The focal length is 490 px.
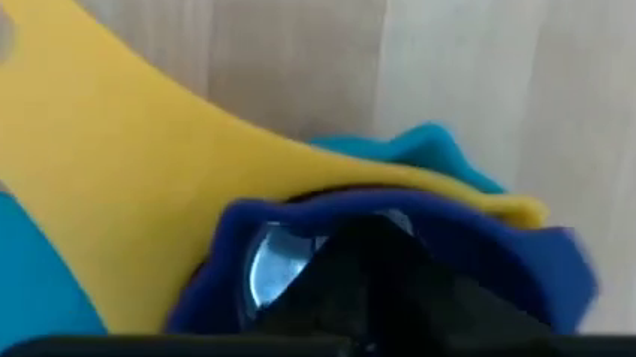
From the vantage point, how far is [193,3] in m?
0.13

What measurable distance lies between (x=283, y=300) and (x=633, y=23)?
0.456 feet

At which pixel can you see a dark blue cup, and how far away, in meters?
(536,272), 0.089 meters

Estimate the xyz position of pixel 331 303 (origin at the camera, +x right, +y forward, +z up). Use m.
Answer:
(0.002, 0.067, -0.017)

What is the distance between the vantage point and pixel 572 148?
0.487ft

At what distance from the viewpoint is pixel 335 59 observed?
134 mm

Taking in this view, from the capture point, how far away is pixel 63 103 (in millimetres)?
123

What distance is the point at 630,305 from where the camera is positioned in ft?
0.53

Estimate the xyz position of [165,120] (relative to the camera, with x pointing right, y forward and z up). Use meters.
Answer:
(-0.039, 0.125, 0.015)

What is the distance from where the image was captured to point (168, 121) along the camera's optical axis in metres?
0.12

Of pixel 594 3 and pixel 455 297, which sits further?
pixel 594 3

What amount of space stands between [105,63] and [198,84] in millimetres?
24

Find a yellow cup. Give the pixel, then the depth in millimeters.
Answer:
[132,136], 125 millimeters

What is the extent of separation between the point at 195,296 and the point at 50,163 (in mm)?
57

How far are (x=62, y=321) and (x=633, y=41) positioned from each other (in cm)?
18.5

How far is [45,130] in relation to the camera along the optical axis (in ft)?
0.41

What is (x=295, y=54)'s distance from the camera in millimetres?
133

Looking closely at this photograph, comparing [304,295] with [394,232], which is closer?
[304,295]

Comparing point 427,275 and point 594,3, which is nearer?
point 427,275
